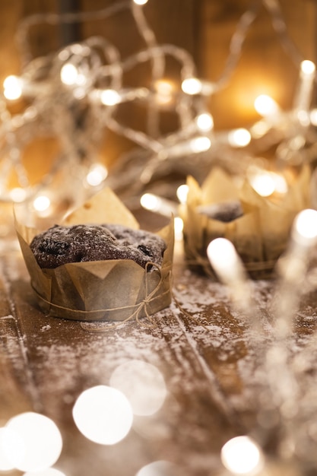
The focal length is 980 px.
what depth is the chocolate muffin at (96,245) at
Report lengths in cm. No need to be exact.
approximately 54 cm
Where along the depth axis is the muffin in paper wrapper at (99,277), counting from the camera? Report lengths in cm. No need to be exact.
approximately 52 cm
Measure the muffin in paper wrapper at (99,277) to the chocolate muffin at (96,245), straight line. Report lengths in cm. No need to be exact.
approximately 2 cm
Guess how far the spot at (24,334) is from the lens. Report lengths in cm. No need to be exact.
approximately 53 cm
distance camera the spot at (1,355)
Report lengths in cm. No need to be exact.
approximately 50 cm
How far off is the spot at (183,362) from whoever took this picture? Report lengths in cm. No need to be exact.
approximately 49 cm
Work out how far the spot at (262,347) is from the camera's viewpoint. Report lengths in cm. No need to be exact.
approximately 50 cm
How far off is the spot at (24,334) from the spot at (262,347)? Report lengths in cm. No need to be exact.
approximately 13 cm
